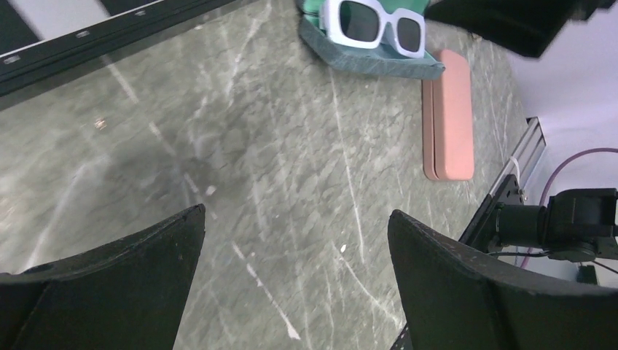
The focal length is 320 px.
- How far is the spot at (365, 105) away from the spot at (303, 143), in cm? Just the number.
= 10
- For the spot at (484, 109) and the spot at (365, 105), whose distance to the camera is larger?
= spot at (484, 109)
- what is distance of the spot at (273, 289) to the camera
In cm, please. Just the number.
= 26
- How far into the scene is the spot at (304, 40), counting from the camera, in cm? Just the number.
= 28
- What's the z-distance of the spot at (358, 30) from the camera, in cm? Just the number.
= 28
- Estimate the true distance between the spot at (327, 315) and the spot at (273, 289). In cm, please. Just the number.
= 7
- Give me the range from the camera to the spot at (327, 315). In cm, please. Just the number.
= 29
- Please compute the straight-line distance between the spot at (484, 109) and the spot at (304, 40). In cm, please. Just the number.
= 37
